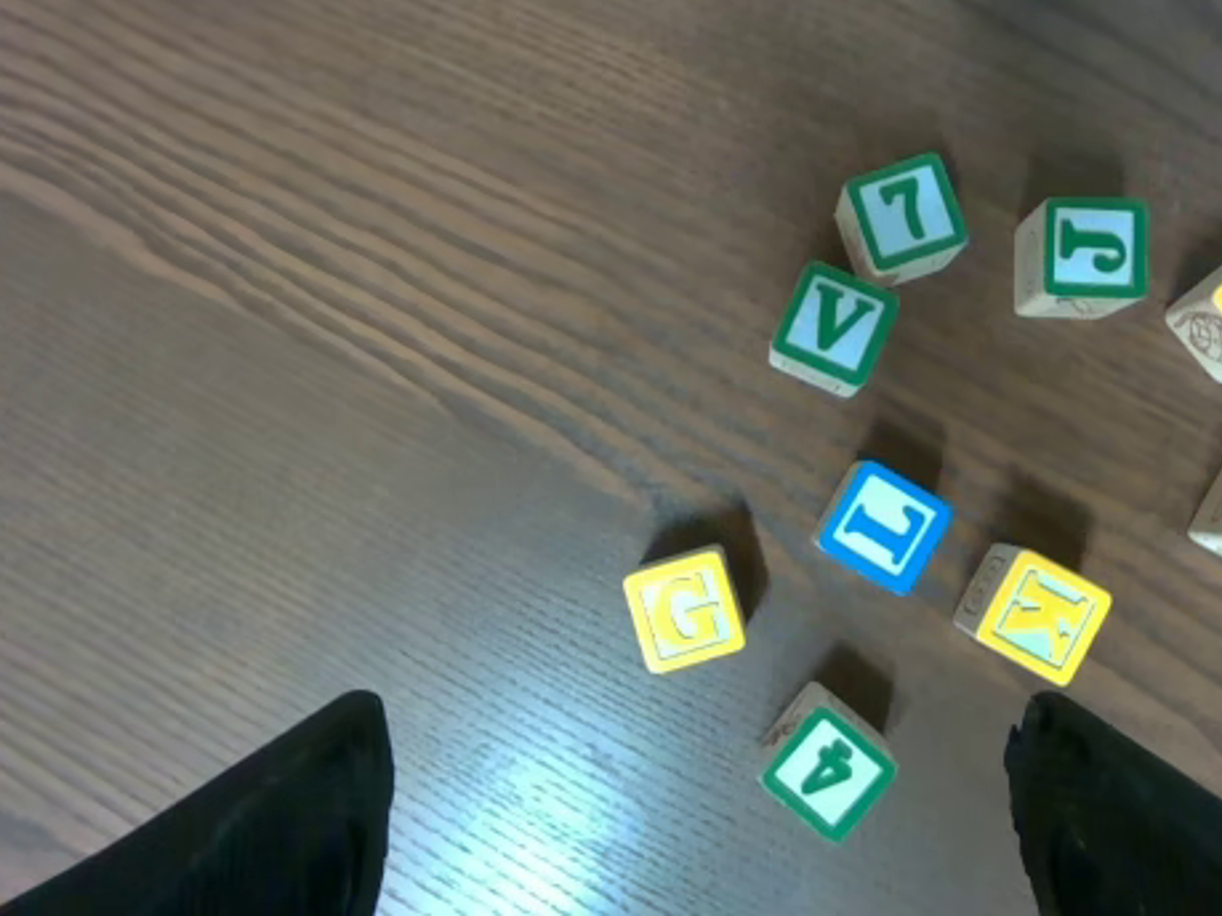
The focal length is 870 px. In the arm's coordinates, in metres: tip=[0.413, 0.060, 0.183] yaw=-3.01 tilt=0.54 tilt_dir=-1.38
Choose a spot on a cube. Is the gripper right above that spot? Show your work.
Cube: at (895, 211)
Spot straight below the gripper: (708, 598)
Offset right in the image ≈ 0.055 m
Offset up in the image ≈ 0.115 m
Image right, in the arm's axes = (cos(yaw), sin(yaw)) = (cos(-3.01), sin(-3.01)) = (-0.991, -0.131)
Image up, in the arm's axes = (-sin(yaw), cos(yaw)) = (0.131, -0.991)
Move = offset right × image right + offset up × image up = 0.055 × (-0.991, -0.131) + 0.115 × (0.131, -0.991) = (-0.039, -0.121) m
New position = tip + move = (0.413, 0.060) + (-0.039, -0.121) = (0.374, -0.061) m
Distance to move = √((-0.039)² + (-0.121)²) = 0.127 m
Lined up (within 0.02 m)? 0.127 ≥ 0.02, so no
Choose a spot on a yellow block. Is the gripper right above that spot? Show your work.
Yellow block: at (682, 605)
Spot straight below the gripper: (708, 598)
Offset right in the image ≈ -0.008 m
Offset up in the image ≈ -0.002 m
Image right, in the arm's axes = (cos(yaw), sin(yaw)) = (cos(-3.01), sin(-3.01)) = (-0.991, -0.131)
Image up, in the arm's axes = (-sin(yaw), cos(yaw)) = (0.131, -0.991)
Move = offset right × image right + offset up × image up = -0.008 × (-0.991, -0.131) + (-0.002) × (0.131, -0.991) = (0.008, 0.003) m
New position = tip + move = (0.413, 0.060) + (0.008, 0.003) = (0.421, 0.063) m
Distance to move = √(0.008² + 0.003²) = 0.009 m
Lined up (within 0.02 m)? 0.009 < 0.02, so yes
